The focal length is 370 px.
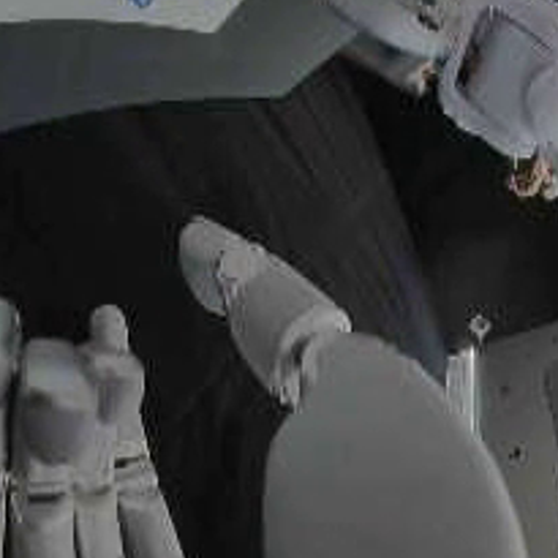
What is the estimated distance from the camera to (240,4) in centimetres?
39.8

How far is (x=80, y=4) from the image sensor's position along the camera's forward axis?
22.6cm

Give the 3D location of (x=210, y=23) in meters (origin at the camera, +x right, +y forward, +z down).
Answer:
(-0.064, 0.386, -0.234)

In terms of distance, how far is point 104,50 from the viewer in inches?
11.97

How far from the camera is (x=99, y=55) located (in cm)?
30.5

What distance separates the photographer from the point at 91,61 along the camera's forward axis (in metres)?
0.302

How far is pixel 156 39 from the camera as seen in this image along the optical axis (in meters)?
0.352

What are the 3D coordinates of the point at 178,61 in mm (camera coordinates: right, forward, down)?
(-113, 429, -222)

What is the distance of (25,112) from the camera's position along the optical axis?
0.286 m

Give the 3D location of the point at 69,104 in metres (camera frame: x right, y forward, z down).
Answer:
(-0.207, 0.335, -0.158)

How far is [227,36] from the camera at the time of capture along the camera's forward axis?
17.89 inches

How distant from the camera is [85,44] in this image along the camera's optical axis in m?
0.275
